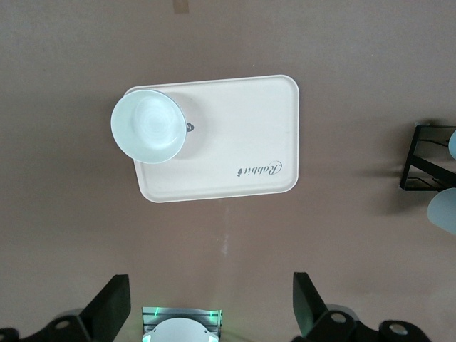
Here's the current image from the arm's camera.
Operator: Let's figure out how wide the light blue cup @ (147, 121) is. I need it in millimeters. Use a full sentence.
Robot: The real width of the light blue cup @ (147, 121) is roughly 118 mm.
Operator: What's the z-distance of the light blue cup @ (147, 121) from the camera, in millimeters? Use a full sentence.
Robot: The distance from the camera to the light blue cup @ (147, 121) is 476 mm.
